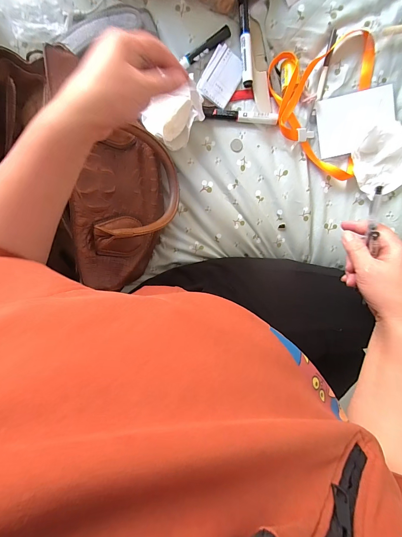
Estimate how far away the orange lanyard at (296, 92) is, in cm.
43.7
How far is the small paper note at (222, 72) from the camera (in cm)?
42.6
